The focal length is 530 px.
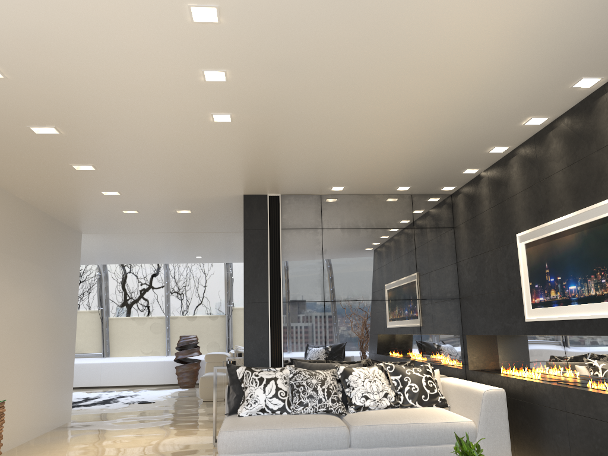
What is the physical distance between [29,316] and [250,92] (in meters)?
4.66

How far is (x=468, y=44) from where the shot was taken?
315 centimetres

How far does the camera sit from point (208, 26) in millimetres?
2899

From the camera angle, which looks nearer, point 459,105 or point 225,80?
point 225,80

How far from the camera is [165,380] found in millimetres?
13107

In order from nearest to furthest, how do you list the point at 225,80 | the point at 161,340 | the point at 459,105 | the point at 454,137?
1. the point at 225,80
2. the point at 459,105
3. the point at 454,137
4. the point at 161,340

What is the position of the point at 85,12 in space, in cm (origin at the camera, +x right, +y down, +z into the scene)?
(-114, -112, 275)

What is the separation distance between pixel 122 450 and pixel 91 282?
8418 mm

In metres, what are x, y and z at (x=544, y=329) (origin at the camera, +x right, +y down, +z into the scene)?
(2.06, 0.87, 4.51)

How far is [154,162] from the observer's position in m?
5.16

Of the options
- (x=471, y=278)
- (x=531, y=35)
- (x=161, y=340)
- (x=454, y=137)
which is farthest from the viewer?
(x=161, y=340)

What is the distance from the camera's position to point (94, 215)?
7.34 m

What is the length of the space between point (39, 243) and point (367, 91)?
16.9 feet

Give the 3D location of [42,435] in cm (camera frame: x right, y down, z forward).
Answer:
(-341, 271, 687)

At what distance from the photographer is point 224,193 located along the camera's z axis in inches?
249

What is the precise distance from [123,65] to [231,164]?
206cm

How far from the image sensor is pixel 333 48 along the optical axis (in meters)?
3.16

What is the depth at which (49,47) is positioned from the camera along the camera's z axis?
3072mm

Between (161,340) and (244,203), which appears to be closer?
(244,203)

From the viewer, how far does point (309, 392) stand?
204 inches

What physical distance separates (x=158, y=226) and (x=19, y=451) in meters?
3.51

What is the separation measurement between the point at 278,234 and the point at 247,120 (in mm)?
2363

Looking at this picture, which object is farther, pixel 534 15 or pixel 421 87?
pixel 421 87
